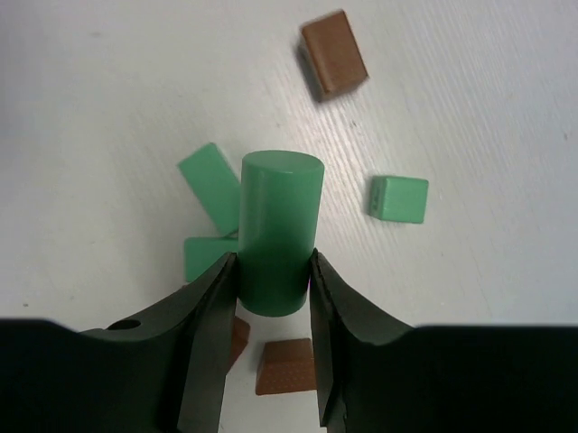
1. Does the green cube seen at (398, 198) measure less than 0.05 m in width?
Yes
2. Within the camera frame, is the brown block seen at (287, 364) situated up or down from the green cube seen at (398, 198)?
down
3. Which horizontal direction should the green cube seen at (398, 198) be moved so that it is in the centre of the image, not off to one side?
left
4. Going from the brown block seen at (287, 364) to the green cylinder seen at (282, 180), what are the camera-frame left/right, up/down and forward/back distances? Give it in meters. Use signs: + is right and down and forward.
-0.001, -0.110, -0.123
